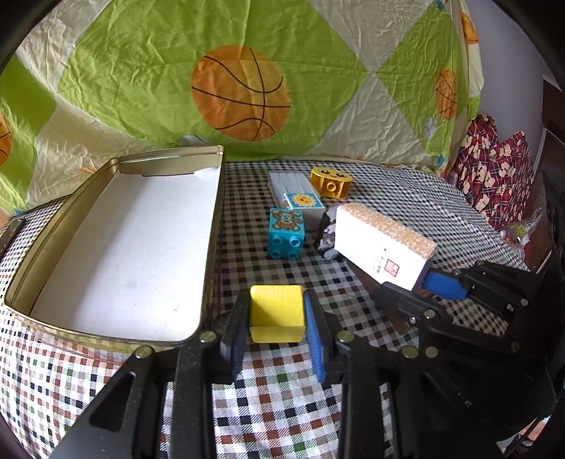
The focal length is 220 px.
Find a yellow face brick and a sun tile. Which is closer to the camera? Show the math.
Yellow face brick: at (331, 180), depth ≈ 29.3 cm
Sun tile: at (304, 201), depth ≈ 22.8 cm
Depths: 22.8 < 29.3
Closer to the camera: sun tile
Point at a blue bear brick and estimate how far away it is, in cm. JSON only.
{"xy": [285, 232], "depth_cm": 18.4}
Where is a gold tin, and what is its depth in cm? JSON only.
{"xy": [215, 226], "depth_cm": 15.2}
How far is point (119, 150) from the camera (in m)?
0.267
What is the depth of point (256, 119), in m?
0.292
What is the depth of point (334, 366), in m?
0.068
